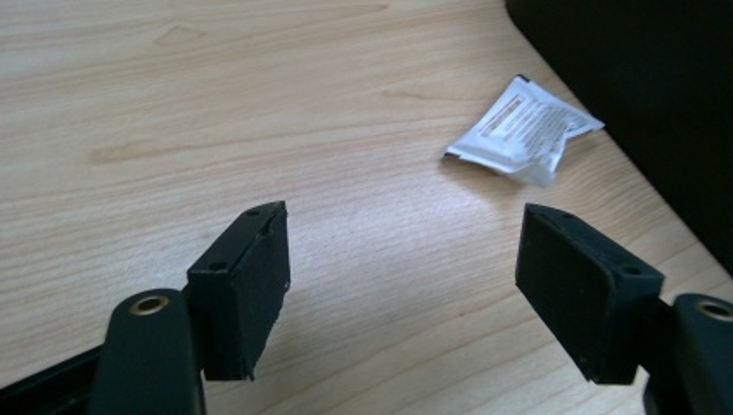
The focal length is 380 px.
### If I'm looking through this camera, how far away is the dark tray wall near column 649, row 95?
15.0cm

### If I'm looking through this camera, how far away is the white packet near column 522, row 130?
15.4cm

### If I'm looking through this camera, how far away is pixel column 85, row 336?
10.8cm

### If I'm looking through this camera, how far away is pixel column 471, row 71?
17.8cm

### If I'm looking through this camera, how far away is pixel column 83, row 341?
10.7cm

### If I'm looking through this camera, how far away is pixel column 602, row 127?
17.1cm

